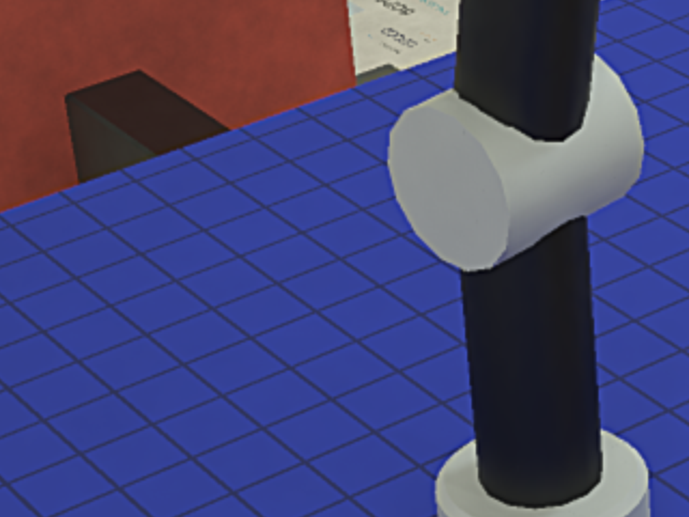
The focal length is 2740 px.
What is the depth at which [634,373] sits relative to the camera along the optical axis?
123.7cm

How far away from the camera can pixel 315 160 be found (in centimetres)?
145.5

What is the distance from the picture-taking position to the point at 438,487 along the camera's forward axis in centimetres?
111.6

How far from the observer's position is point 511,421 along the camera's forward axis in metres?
1.073

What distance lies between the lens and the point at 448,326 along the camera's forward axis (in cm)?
129.1

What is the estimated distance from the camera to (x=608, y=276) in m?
1.317

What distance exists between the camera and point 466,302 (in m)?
1.065

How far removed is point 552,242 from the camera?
1034 mm
